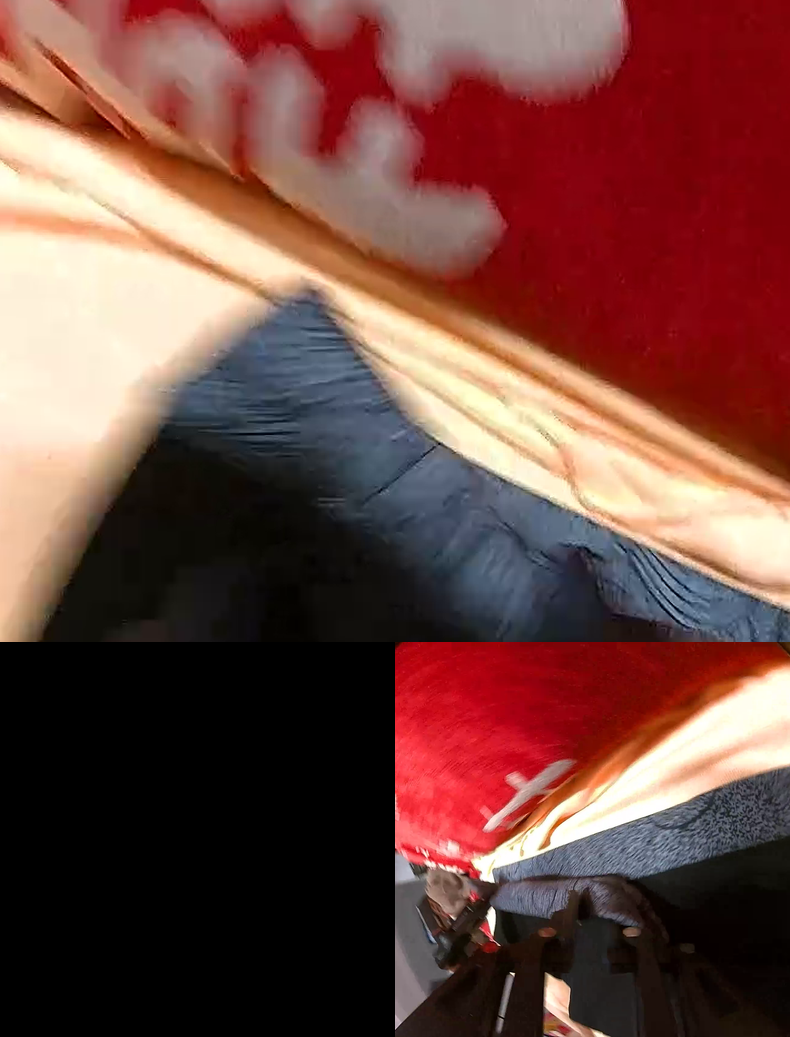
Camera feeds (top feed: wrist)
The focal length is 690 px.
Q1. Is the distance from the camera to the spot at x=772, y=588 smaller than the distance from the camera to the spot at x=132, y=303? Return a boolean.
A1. true

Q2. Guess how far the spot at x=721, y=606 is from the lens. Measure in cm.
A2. 21.1

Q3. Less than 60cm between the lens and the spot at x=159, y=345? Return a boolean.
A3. true

